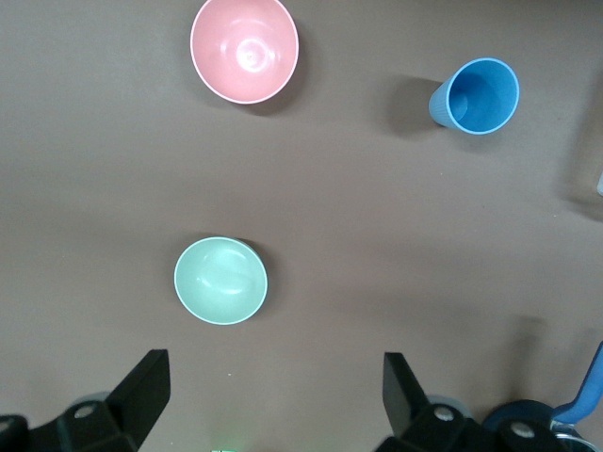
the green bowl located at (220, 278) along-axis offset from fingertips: 0.409 m
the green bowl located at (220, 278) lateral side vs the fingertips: Left
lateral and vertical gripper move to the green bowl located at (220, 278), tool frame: Left by 0.117 m, then down by 0.068 m
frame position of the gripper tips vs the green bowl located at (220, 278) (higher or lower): Lower
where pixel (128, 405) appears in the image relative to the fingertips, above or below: Below
